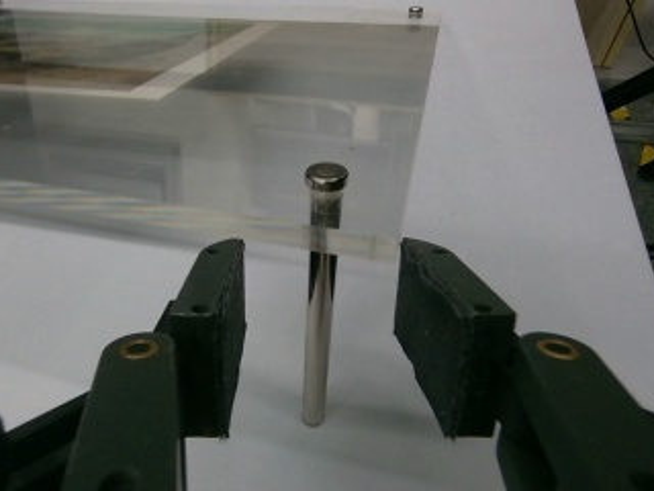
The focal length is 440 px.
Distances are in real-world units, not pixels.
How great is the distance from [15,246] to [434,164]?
6.77 inches

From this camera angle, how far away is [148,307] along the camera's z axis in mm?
145

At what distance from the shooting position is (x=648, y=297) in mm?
148

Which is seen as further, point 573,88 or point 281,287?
point 573,88

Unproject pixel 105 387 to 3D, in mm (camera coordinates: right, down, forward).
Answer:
(-30, 19, 57)

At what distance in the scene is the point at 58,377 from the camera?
0.128 meters

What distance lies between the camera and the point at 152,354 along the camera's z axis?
0.063m

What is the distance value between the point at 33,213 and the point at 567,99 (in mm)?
245

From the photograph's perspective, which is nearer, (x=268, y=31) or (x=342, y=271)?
(x=342, y=271)

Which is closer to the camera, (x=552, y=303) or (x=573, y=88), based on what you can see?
(x=552, y=303)

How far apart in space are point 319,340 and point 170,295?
75mm

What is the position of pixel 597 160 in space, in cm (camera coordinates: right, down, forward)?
(10.9, -3.4, 18.9)

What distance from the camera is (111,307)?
0.474ft

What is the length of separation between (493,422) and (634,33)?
5.902 feet

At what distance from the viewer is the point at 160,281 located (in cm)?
15.2

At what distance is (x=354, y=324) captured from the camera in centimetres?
14.2

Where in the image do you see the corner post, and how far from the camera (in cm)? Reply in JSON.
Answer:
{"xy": [319, 307], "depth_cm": 9.1}

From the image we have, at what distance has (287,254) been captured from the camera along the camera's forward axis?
159mm
